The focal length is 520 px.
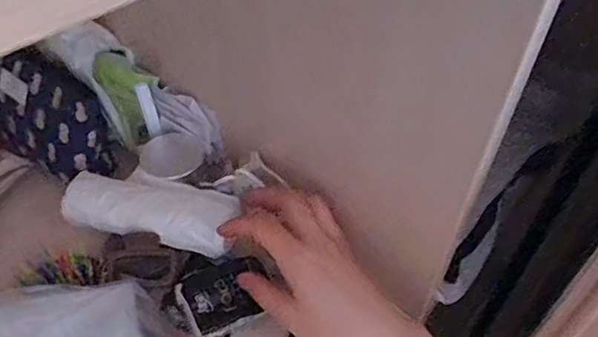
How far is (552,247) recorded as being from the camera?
62.2 cm

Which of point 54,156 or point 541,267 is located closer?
point 54,156

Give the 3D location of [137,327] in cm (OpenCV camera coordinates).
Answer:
(-10.9, 10.8, 34.9)

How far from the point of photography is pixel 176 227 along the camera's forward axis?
0.394m

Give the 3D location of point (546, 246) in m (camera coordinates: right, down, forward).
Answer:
(0.301, 0.095, 0.626)

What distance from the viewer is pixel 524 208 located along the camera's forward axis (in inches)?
24.95

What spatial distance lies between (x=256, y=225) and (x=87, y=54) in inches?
8.87

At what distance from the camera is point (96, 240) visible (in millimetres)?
413

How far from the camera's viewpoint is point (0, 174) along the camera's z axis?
0.475 meters

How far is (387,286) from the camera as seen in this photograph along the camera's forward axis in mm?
399

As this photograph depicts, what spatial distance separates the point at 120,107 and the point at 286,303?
0.264 metres

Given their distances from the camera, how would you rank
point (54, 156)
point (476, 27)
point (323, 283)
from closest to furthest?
1. point (476, 27)
2. point (323, 283)
3. point (54, 156)

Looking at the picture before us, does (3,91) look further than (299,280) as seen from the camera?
Yes

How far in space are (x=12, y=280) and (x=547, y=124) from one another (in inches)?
20.98

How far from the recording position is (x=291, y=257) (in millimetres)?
333

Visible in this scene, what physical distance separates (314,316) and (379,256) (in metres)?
0.090

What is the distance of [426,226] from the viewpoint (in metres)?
0.365

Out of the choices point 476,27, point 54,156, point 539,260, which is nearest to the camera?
point 476,27

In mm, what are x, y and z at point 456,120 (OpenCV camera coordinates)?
(95, -29, 310)

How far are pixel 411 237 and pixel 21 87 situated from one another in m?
0.355

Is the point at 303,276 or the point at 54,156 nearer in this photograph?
the point at 303,276

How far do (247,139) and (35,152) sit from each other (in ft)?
0.647

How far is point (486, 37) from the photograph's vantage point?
0.263 meters
